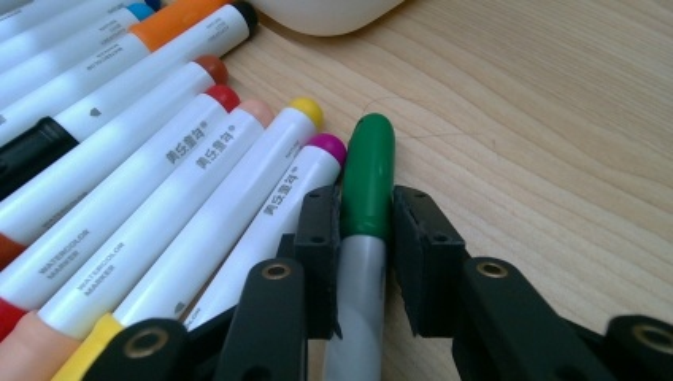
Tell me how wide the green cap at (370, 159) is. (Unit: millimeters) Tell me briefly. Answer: In reality, the green cap at (370, 159) is 13 mm wide.
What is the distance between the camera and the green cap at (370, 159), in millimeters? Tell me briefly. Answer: The green cap at (370, 159) has a depth from the camera of 97 mm.
